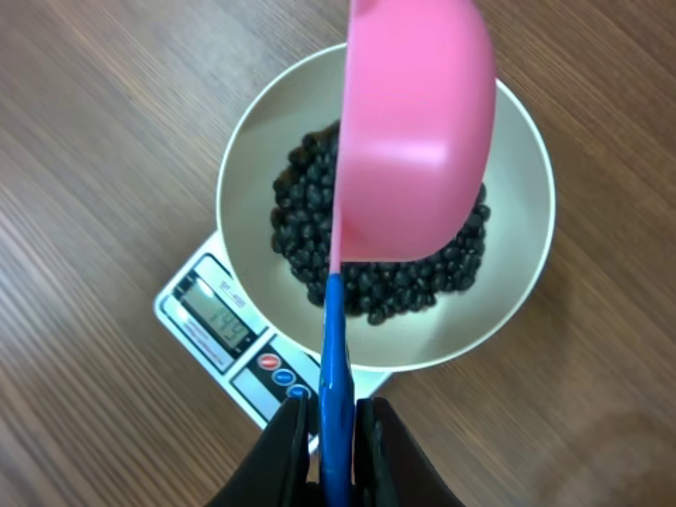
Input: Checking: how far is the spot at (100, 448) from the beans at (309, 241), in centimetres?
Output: roughly 23.0 centimetres
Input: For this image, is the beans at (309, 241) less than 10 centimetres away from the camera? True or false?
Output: false
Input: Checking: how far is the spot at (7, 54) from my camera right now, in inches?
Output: roughly 14.4 inches
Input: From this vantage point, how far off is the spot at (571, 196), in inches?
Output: roughly 12.5 inches
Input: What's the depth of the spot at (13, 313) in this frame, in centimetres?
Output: roughly 35.1 centimetres
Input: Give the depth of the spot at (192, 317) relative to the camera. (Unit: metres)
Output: roughly 0.319 metres
